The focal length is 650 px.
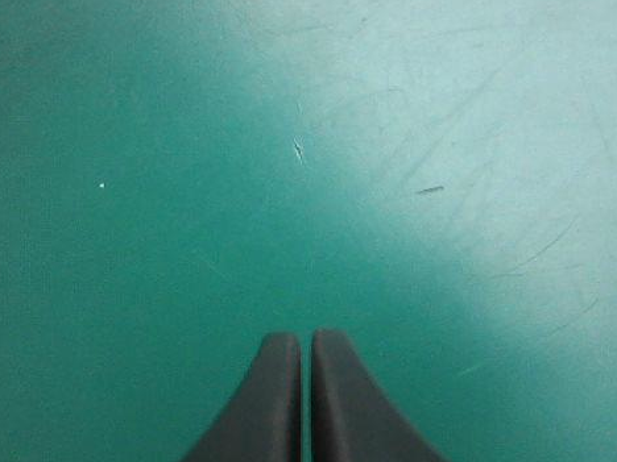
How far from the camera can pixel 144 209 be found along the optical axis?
254mm

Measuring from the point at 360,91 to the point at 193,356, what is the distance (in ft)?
0.39

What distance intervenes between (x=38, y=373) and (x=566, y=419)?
0.20 meters

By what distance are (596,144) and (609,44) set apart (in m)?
0.04

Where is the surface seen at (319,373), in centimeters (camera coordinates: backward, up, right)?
(-10.0, -2.2, 0.2)

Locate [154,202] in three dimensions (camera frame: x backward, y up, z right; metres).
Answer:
(-0.253, 0.011, -0.060)

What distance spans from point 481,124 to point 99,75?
0.494ft

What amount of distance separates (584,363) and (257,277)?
116mm

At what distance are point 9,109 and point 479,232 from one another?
0.19 m

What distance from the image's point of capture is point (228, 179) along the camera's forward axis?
248mm

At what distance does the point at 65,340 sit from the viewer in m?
0.26

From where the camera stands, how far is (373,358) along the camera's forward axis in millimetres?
234

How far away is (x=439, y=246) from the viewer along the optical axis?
0.23 m

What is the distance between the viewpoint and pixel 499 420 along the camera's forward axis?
22.5cm

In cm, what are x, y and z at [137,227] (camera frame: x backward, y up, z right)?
(-25.4, 0.2, -6.7)

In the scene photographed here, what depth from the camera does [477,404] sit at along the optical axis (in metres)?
0.23

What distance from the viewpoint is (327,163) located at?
0.24m

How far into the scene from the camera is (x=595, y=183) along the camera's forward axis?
22.2 cm
